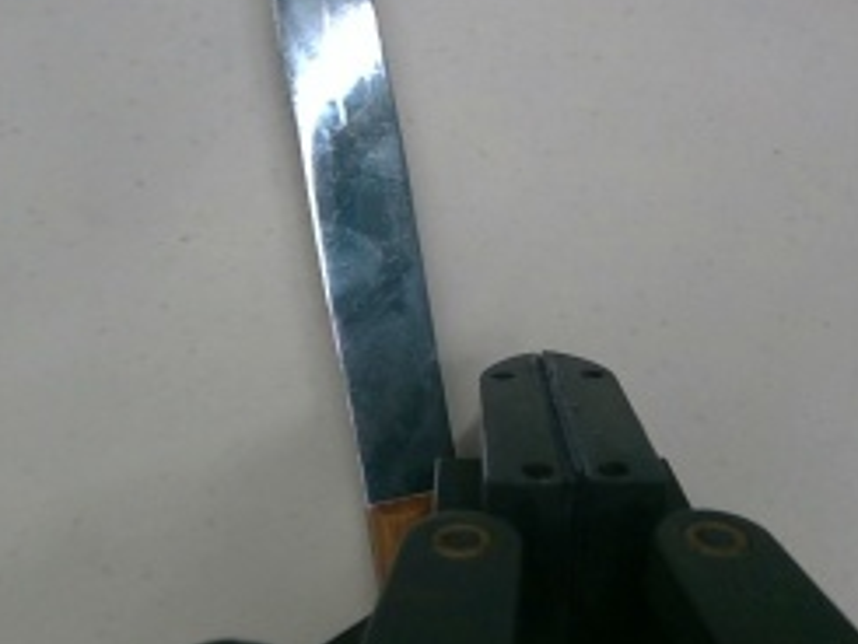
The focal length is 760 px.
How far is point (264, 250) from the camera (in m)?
0.14
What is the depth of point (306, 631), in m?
0.13
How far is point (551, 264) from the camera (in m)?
0.16
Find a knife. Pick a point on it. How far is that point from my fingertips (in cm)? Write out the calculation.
Where the fingertips would meet: at (544, 414), depth ≈ 11.4 cm
Knife: at (358, 190), depth ≈ 13.6 cm
Ahead = object depth − fingertip depth = 13.6 − 11.4 = 2.2 cm
Right of the fingertips ≈ -3.1 cm
Down from the fingertips ≈ -3.9 cm
Straight-line distance = √(ahead² + right² + down²) = √(2.2² + (-3.1)² + (-3.9)²) = 5.4 cm
